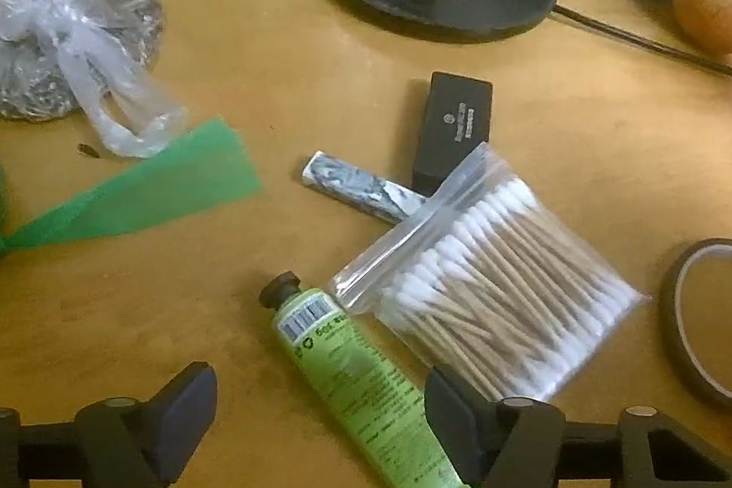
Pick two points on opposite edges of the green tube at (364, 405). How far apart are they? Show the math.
Real span ≈ 2.8 cm
Edges: (338, 426), (404, 375)
Apparent span = √((404 - 338)² + (426 - 375)²) = 83 px
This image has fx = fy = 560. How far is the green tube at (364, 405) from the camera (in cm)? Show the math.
Distance from the camera = focal length · real span / apparent span = 560 · 2.8 / 83 = 18.9 cm
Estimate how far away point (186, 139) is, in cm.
26.1
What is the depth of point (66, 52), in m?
0.263
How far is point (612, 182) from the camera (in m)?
0.249
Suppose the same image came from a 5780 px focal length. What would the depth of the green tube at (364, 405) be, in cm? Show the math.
Distance from the camera = focal length · real span / apparent span = 5780 · 2.8 / 83 = 195.0 cm
